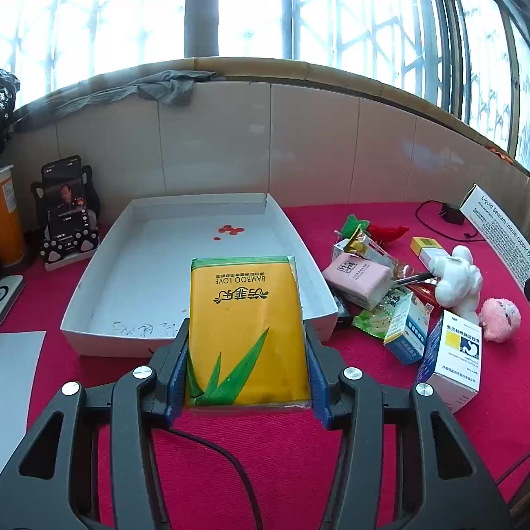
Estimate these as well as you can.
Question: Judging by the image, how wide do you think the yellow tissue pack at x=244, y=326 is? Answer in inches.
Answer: 2 inches.

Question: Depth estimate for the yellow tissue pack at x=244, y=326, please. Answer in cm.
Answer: 10 centimetres.

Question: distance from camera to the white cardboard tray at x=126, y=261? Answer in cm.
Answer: 33 centimetres.

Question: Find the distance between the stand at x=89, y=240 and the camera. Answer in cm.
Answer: 33 centimetres.

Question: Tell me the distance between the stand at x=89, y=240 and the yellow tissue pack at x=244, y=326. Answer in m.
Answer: 0.33 metres.

